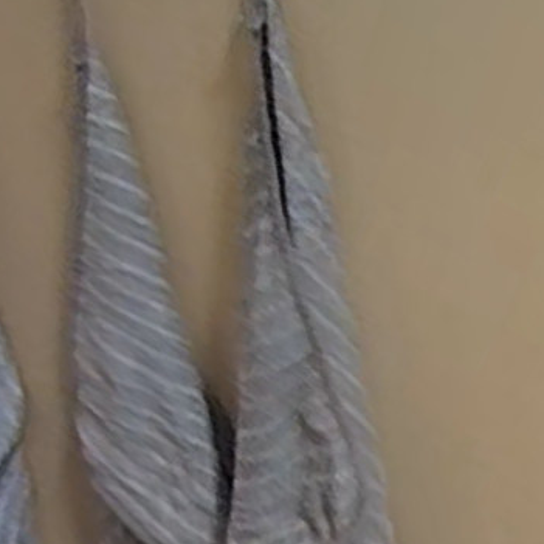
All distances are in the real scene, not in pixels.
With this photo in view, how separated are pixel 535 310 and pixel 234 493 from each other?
0.578 feet

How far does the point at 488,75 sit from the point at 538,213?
2.67 inches

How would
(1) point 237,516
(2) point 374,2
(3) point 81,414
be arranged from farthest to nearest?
1. (3) point 81,414
2. (1) point 237,516
3. (2) point 374,2

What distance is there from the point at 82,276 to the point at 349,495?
0.185 meters

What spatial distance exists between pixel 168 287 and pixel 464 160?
6.86 inches

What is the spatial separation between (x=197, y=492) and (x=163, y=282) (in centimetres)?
11.5

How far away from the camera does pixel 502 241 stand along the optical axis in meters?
0.519

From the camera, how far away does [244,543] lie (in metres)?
0.560

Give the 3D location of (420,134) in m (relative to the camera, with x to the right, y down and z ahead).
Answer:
(0.070, -0.065, 0.517)

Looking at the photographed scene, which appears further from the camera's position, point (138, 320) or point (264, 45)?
point (138, 320)

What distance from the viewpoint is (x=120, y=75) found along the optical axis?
56.0 centimetres

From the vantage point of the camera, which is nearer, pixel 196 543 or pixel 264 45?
pixel 264 45

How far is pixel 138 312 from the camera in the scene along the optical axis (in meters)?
0.584

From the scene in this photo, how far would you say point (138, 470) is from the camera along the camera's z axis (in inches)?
24.03

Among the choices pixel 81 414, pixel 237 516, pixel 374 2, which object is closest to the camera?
pixel 374 2

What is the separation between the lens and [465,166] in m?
0.514

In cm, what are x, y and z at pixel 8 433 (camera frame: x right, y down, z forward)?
(-16.0, 9.8, 66.4)

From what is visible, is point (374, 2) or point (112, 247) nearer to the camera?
point (374, 2)

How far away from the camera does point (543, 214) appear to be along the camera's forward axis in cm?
50.5

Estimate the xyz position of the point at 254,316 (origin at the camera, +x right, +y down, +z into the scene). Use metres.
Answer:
(-0.008, 0.021, 0.518)

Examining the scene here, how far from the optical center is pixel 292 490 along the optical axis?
543mm

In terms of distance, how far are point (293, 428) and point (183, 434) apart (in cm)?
7.5

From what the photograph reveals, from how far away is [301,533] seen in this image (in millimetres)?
551
